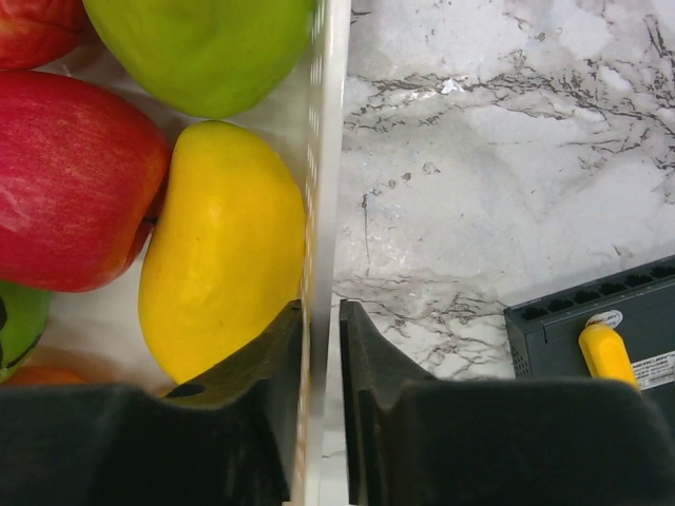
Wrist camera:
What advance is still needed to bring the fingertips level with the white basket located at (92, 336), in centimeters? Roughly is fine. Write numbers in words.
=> two centimetres
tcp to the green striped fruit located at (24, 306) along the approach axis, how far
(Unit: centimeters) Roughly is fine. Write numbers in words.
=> one centimetre
